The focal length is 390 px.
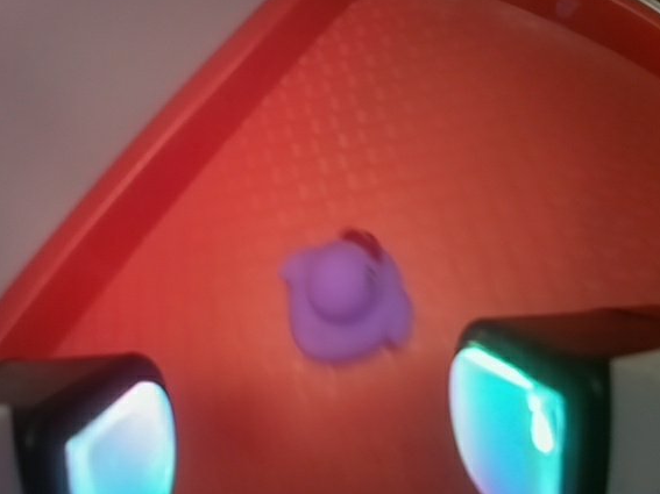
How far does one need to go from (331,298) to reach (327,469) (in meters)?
0.047

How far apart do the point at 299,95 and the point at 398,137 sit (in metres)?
0.040

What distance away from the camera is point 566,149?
0.411 feet

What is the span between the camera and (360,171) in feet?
0.417

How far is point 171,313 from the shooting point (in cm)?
11.6

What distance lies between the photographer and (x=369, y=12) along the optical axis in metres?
0.149

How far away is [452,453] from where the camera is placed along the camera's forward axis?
100mm

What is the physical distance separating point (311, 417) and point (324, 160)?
0.080 metres

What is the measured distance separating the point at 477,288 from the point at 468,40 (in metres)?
0.095

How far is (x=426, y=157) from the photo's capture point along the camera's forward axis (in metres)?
0.127

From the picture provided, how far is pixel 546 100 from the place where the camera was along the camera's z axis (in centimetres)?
13.1

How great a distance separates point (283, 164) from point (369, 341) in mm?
66

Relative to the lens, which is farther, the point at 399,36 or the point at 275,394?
the point at 399,36

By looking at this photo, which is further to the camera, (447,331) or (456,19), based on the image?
(456,19)

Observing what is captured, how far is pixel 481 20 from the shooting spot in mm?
144

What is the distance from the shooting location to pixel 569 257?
0.374ft

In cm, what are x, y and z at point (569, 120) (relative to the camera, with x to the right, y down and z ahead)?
(8.2, -4.3, 12.8)

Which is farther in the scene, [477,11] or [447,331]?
[477,11]

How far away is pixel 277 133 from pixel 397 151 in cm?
4.2

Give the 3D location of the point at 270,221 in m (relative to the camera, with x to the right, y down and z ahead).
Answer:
(-0.019, -0.008, 0.124)

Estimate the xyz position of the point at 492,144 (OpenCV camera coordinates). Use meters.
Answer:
(0.054, -0.034, 0.127)
